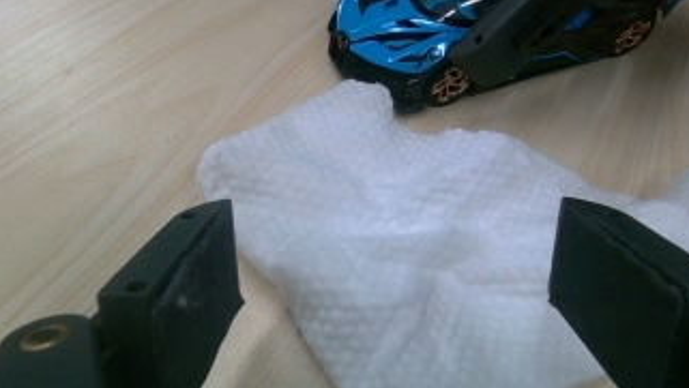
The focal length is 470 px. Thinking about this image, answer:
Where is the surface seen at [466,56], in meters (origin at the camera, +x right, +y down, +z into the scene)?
(0.041, -0.046, 0.155)

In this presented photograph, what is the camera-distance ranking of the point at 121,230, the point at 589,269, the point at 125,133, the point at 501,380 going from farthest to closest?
the point at 125,133 > the point at 121,230 > the point at 501,380 > the point at 589,269

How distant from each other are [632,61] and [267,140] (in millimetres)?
168

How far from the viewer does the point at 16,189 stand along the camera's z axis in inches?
5.87

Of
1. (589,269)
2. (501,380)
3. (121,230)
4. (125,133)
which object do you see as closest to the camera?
(589,269)

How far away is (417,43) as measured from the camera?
171 mm

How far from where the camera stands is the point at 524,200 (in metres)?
0.147

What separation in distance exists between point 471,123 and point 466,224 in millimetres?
54

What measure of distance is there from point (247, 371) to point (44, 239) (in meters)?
0.075

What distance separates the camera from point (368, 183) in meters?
0.145

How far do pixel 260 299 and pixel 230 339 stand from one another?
1.4 centimetres

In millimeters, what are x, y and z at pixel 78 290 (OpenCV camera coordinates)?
(-75, 27, 132)

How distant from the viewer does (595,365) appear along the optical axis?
125mm

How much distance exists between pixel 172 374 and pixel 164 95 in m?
0.132

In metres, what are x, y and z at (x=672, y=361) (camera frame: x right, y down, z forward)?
(0.046, 0.024, 0.064)

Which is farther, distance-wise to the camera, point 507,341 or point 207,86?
point 207,86

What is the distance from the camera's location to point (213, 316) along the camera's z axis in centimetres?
8.4

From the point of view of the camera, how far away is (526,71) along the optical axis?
0.189m

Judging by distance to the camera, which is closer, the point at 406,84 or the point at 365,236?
the point at 365,236

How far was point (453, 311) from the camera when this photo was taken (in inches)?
4.89

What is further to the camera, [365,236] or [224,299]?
[365,236]

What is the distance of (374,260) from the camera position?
0.124 meters

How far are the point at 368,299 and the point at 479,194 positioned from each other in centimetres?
5.1
